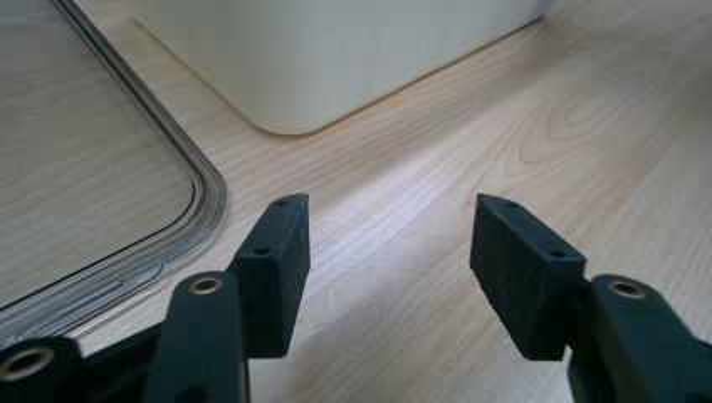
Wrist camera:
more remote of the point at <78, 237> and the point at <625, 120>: the point at <625, 120>
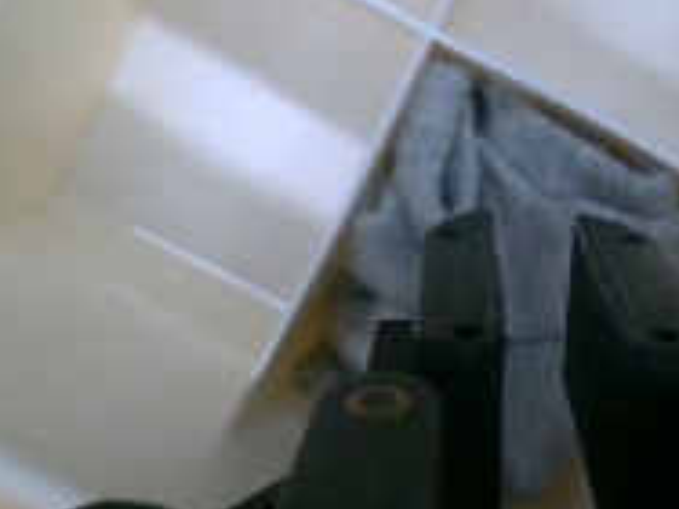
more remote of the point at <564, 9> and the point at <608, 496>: the point at <564, 9>
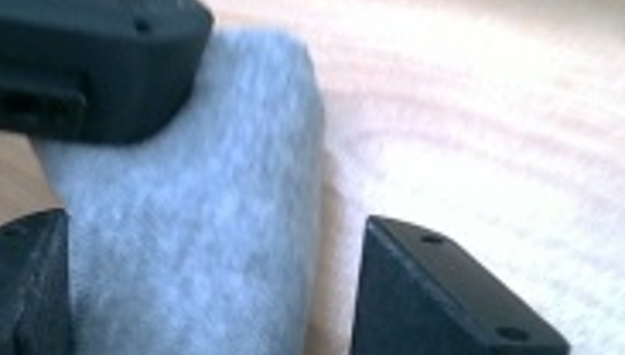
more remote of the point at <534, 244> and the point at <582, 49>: the point at <582, 49>
